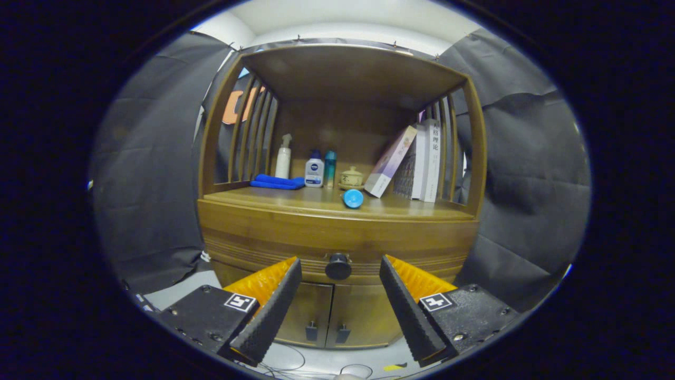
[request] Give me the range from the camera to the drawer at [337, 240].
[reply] approximately 0.245 m
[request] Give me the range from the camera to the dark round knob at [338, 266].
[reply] approximately 0.202 m
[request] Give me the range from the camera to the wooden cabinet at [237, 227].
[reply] approximately 0.237 m
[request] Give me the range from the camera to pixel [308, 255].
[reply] approximately 0.246 m
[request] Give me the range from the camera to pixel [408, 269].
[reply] approximately 0.115 m
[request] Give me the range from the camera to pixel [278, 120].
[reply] approximately 0.549 m
